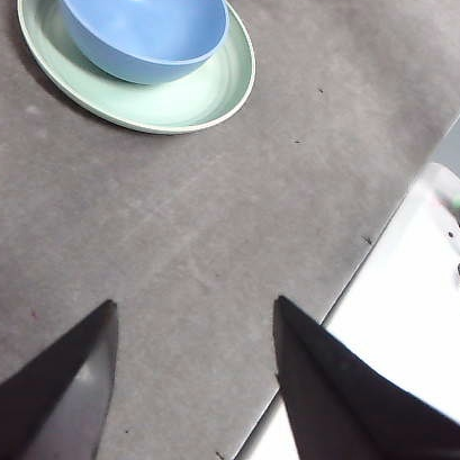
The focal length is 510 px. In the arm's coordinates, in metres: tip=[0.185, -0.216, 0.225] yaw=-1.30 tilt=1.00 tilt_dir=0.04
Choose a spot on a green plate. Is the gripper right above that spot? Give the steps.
Green plate: at (192, 102)
Going straight down, the gripper lands at: (76, 443)
Gap right in the picture ≈ 0.061 m
Gap up in the picture ≈ 0.260 m
Picture right, in the arm's axes = (cos(yaw), sin(yaw)) = (cos(-1.30), sin(-1.30)) = (0.267, -0.964)
Picture up, in the arm's axes = (-sin(yaw), cos(yaw)) = (0.964, 0.267)
Move = gap right · picture right + gap up · picture up = 0.061 · (0.267, -0.964) + 0.260 · (0.964, 0.267) = (0.267, 0.011) m
Goal = tip + move = (0.185, -0.216) + (0.267, 0.011) = (0.452, -0.205) m
Distance to move = √(0.267² + 0.011²) = 0.267 m
Lined up (within 0.02 m)? 0.267 ≥ 0.02, so no
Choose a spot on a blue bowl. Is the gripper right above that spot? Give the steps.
Blue bowl: at (142, 10)
Going straight down, the gripper lands at: (76, 443)
Gap right in the picture ≈ 0.008 m
Gap up in the picture ≈ 0.338 m
Picture right, in the arm's axes = (cos(yaw), sin(yaw)) = (cos(-1.30), sin(-1.30)) = (0.267, -0.964)
Picture up, in the arm's axes = (-sin(yaw), cos(yaw)) = (0.964, 0.267)
Move = gap right · picture right + gap up · picture up = 0.008 · (0.267, -0.964) + 0.338 · (0.964, 0.267) = (0.328, 0.083) m
Goal = tip + move = (0.185, -0.216) + (0.328, 0.083) = (0.513, -0.133) m
Distance to move = √(0.328² + 0.083²) = 0.338 m
Lined up (within 0.02 m)? 0.338 ≥ 0.02, so no
